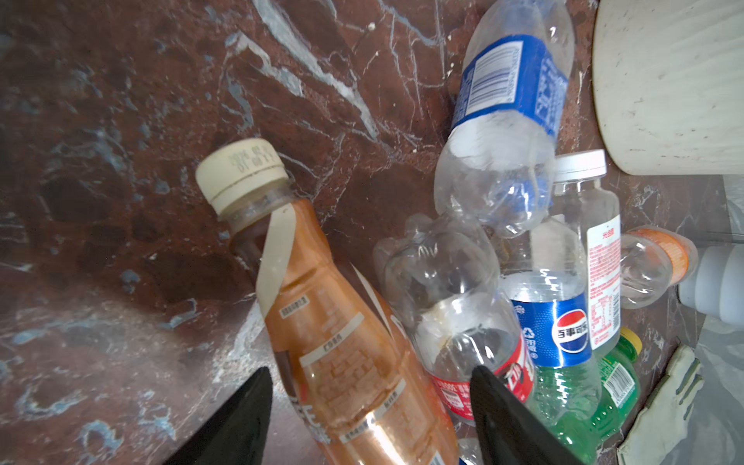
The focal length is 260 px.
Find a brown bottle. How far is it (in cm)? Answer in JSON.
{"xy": [357, 384], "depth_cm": 9.8}
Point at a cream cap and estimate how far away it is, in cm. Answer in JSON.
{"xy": [246, 165], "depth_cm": 9.5}
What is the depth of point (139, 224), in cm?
10.8
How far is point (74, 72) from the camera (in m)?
0.096
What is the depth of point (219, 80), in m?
0.116
